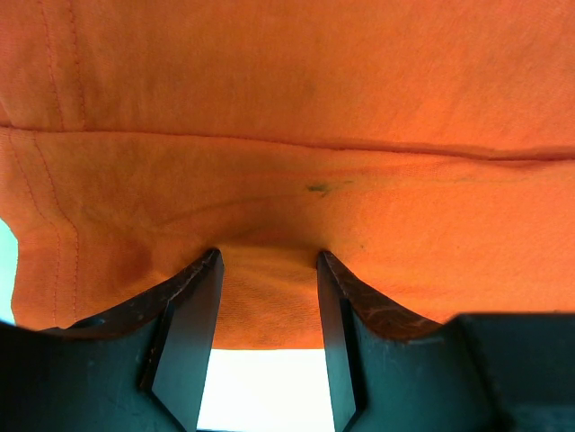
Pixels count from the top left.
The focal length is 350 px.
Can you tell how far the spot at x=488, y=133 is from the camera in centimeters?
11.0 centimeters.
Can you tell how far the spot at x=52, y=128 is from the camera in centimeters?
11.0 centimeters.
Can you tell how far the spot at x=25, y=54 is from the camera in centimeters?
9.5 centimeters.
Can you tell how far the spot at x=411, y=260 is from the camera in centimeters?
14.5 centimeters.
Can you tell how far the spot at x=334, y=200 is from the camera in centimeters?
12.7 centimeters.
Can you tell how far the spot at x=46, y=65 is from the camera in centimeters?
9.7 centimeters.
